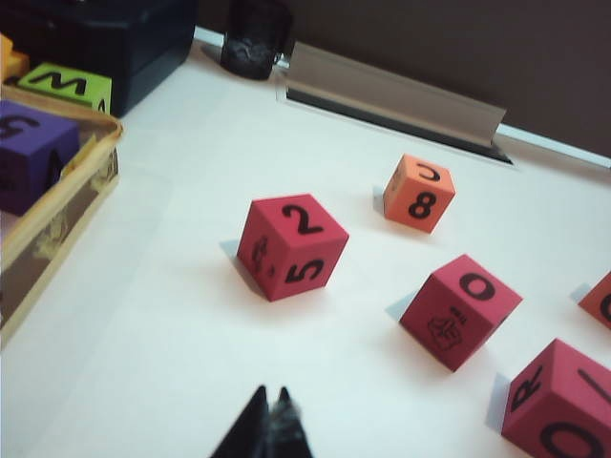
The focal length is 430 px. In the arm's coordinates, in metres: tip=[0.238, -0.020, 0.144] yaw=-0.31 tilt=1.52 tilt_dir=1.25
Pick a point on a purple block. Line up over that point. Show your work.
Purple block: pixel (33, 153)
Where the gripper would land: below the image
Gap right in the image ≈ -0.148 m
Gap up in the image ≈ 0.179 m
Image right, in the arm's axes = (cos(yaw), sin(yaw)) = (cos(-0.31), sin(-0.31)) = (0.952, -0.305)
Image up, in the arm's axes = (-sin(yaw), cos(yaw)) = (0.305, 0.952)
Move = gap right × image right + gap up × image up = -0.148 × (0.952, -0.305) + 0.179 × (0.305, 0.952) = (-0.086, 0.216) m
Goal = tip + move = (0.238, -0.020) + (-0.086, 0.216) = (0.152, 0.196) m
Length of the move = √((-0.086)² + 0.216²) = 0.232 m
Lined up already (within 0.02 m)? 0.232 ≥ 0.02, so no
